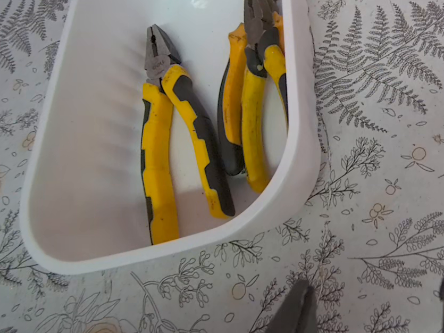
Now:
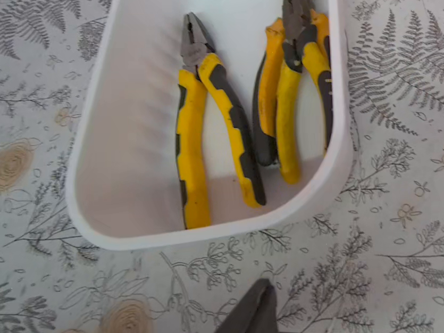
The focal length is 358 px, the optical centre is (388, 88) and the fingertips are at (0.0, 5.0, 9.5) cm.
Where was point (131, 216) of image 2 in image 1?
[95, 238]
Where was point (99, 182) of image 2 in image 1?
[59, 206]
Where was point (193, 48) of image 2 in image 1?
[157, 61]
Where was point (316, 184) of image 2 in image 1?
[273, 188]
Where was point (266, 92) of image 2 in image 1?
[230, 100]
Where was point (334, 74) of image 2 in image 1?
[289, 75]
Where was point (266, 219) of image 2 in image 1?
[225, 229]
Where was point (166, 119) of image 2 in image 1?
[131, 135]
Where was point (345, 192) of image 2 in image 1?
[315, 196]
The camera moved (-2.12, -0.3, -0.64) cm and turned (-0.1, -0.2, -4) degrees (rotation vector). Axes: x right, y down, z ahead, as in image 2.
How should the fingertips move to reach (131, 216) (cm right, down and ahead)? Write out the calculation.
In image 1: (95, 238)
Lens distortion: small
With the camera's turn undone = (95, 238) rotated by (0.1, 0.2, 4) degrees = (88, 216)
Shift in x = 88 - 131 = -43 px
Pixels from centre = 88 - 388 = -300 px
Depth = (focal length · move right - pixels from centre · move ahead) / shift = (358 · (-2.12) - (-300) · (-0.64)) / (-43) = (-758.96 - 192) / (-43) = -950.96 / (-43) = 22.1 cm
Right of the camera ≈ -15.9 cm
Down from the camera ≈ 7.4 cm
Offset = (right, down, depth) - fingertips = (-15.9, 7.4, 22.1) - (0.0, 5.0, 9.5) = (-15.9, 2.4, 12.6) cm
Between the fingers? no
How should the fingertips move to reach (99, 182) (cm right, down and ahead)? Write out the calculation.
In image 1: (59, 206)
Lens distortion: small
With the camera's turn undone = (59, 206) rotated by (0.1, 0.2, 4) degrees = (54, 182)
Shift in x = 54 - 99 = -45 px
Pixels from centre = 54 - 388 = -334 px
Depth = (focal length · move right - pixels from centre · move ahead) / shift = (358 · (-2.12) - (-334) · (-0.64)) / (-45) = (-758.96 - 213.76) / (-45) = -972.72 / (-45) = 21.6 cm
Right of the camera ≈ -17.4 cm
Down from the camera ≈ 5.3 cm
Offset = (right, down, depth) - fingertips = (-17.4, 5.3, 21.6) - (0.0, 5.0, 9.5) = (-17.4, 0.3, 12.1) cm
Between the fingers? no
